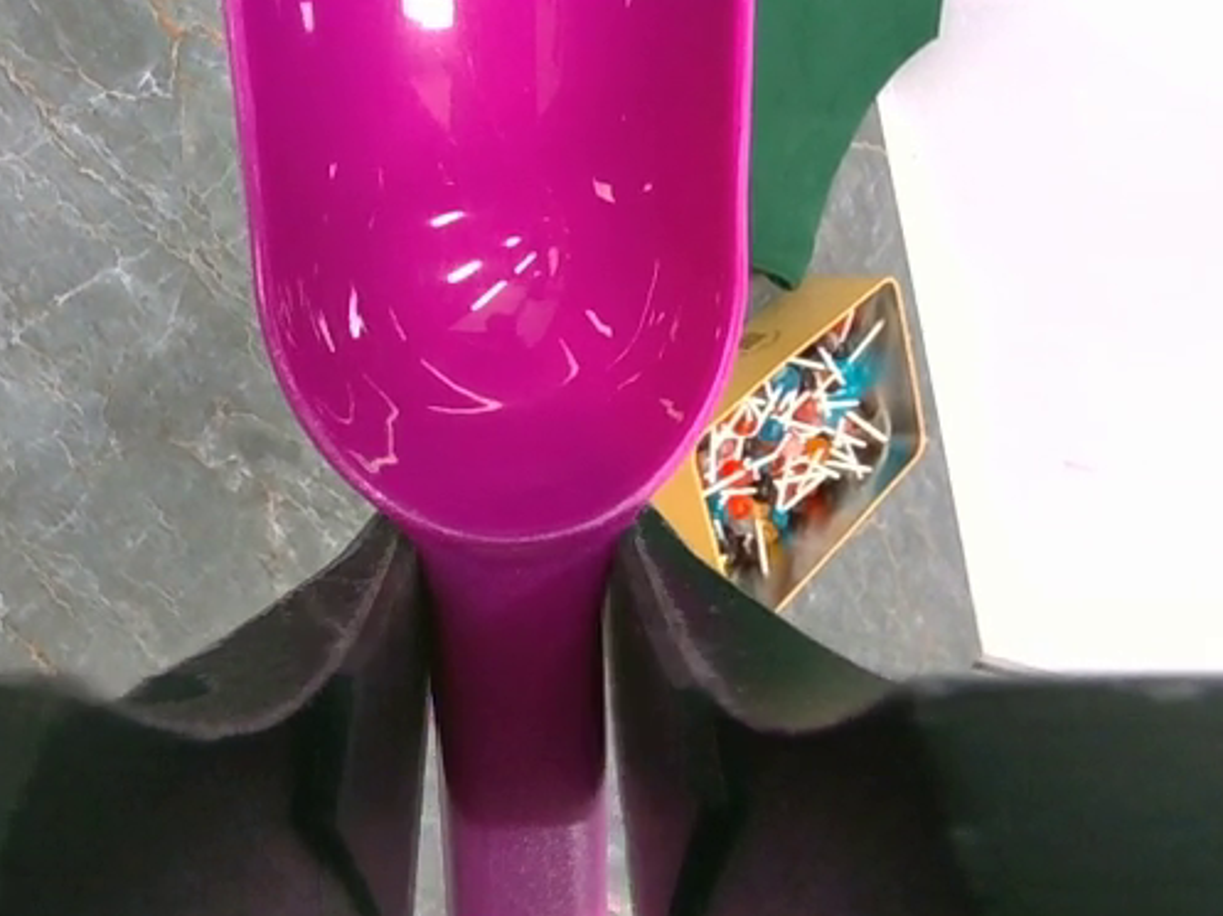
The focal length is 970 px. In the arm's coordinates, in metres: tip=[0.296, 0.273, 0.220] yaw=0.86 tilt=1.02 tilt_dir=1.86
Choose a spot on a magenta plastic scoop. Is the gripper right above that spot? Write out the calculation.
Magenta plastic scoop: pixel (490, 77)
Going straight down, the gripper lands at: (94, 404)
Error right in the image ~ -0.020 m (as if seen from straight overhead; perspective puts the point's pixel right of the landing spot)
Error up in the image ~ 0.058 m
Image right, in the arm's axes = (cos(yaw), sin(yaw)) = (cos(0.86), sin(0.86)) = (0.652, 0.758)
Image up, in the arm's axes = (-sin(yaw), cos(yaw)) = (-0.758, 0.652)
Move = error right * image right + error up * image up = -0.020 * (0.652, 0.758) + 0.058 * (-0.758, 0.652) = (-0.057, 0.023) m
New position = tip + move = (0.296, 0.273) + (-0.057, 0.023) = (0.239, 0.296) m
Length of the move = sqrt((-0.057)**2 + 0.023**2) = 0.061 m
Lined up (within 0.02 m)? 0.061 >= 0.02, so no
